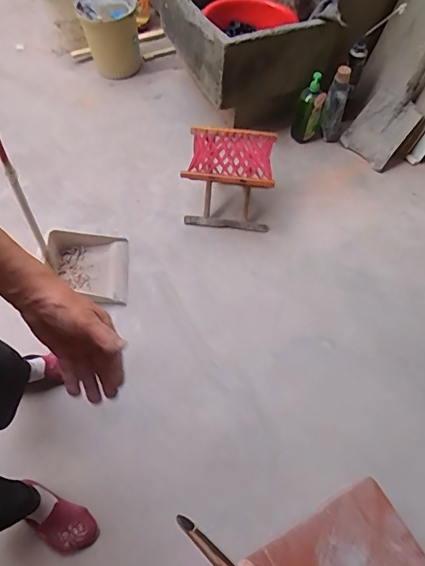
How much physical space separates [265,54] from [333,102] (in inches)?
12.53

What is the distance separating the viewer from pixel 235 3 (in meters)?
1.448

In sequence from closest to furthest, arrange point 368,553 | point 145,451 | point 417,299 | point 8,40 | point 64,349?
point 64,349 → point 368,553 → point 145,451 → point 417,299 → point 8,40

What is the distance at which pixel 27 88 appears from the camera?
165.1 cm

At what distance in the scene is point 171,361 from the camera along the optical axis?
3.964 feet

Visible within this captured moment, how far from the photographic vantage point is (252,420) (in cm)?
114.3

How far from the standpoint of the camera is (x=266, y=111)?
1395 millimetres

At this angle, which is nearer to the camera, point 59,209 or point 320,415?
point 320,415

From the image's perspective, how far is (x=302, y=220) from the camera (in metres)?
1.442

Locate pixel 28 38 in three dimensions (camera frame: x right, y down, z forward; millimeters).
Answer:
(-761, -1011, 1739)

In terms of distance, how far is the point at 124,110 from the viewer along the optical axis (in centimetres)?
162.9

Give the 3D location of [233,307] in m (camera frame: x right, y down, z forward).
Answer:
(0.066, 0.075, 1.317)

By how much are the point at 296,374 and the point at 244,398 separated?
168mm

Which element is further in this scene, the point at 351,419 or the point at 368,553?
the point at 351,419

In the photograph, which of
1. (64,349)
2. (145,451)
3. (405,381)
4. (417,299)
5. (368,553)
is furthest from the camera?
(417,299)

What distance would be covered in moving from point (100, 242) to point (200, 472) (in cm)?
77.1

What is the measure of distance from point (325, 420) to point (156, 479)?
471mm

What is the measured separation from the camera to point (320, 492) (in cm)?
103.5

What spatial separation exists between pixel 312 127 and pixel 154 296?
2.782ft

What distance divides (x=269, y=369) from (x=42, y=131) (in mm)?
1217

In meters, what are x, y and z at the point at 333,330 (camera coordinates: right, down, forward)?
(0.368, 0.144, 1.282)

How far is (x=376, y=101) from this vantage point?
1.434m
